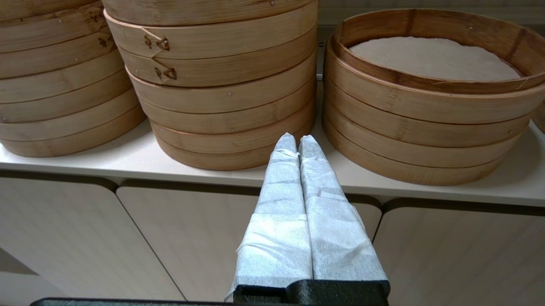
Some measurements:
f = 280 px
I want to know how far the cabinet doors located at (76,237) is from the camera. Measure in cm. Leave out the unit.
62.3
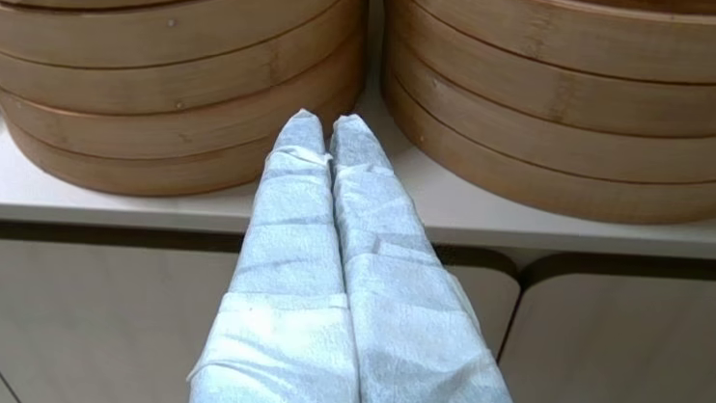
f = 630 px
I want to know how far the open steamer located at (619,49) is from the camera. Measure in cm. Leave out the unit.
30.7
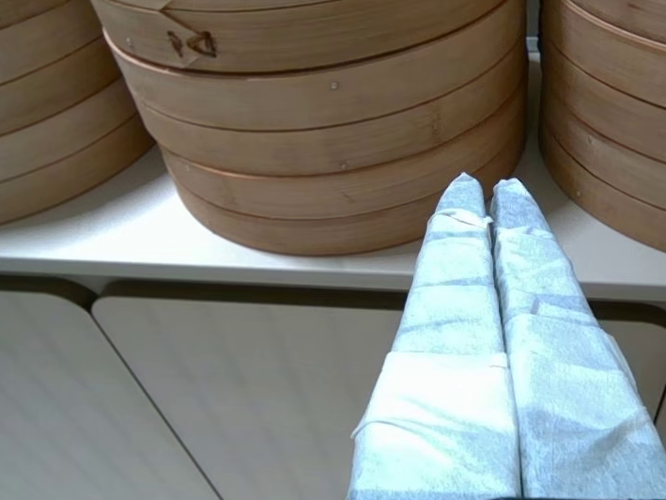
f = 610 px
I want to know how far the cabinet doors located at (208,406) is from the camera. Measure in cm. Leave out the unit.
58.6
